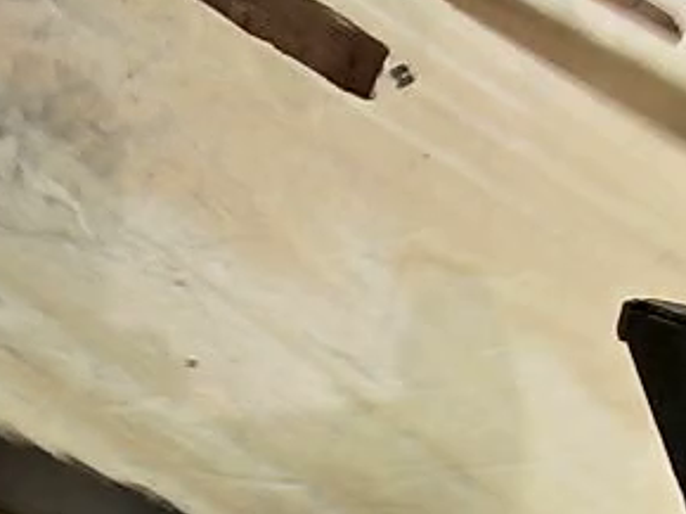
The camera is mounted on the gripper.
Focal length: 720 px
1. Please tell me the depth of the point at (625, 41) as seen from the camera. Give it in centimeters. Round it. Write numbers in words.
eighteen centimetres
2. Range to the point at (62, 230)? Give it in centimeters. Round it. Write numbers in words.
eleven centimetres
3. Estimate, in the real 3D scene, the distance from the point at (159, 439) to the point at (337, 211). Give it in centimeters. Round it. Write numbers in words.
five centimetres
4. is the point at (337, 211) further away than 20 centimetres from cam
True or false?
false
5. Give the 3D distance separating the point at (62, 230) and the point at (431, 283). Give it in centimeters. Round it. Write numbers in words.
six centimetres
